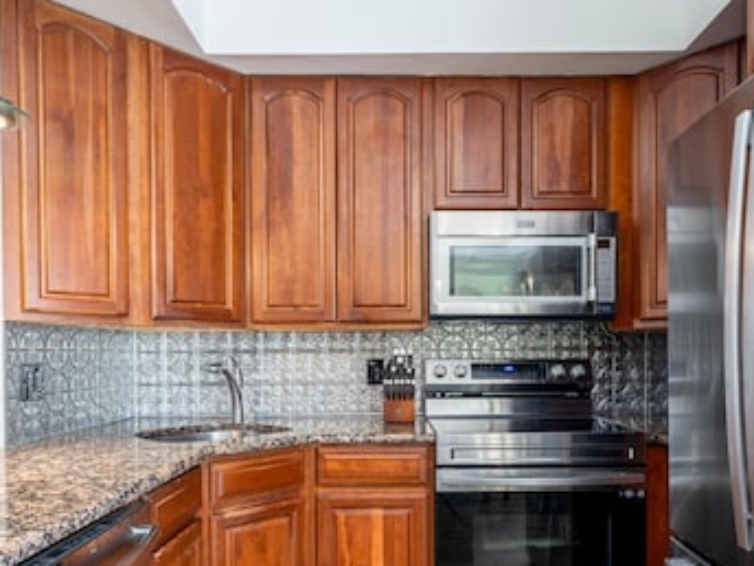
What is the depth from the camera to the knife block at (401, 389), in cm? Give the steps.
Opposite edges: (399, 354), (399, 424)
Real size across the view ≈ 30.7 cm
Apparent size = 424 - 354 = 70 px
Focal length ≈ 650 px
Distance from the camera = focal length × real size / apparent size = 650 × 30.7 / 70 = 285.1 cm
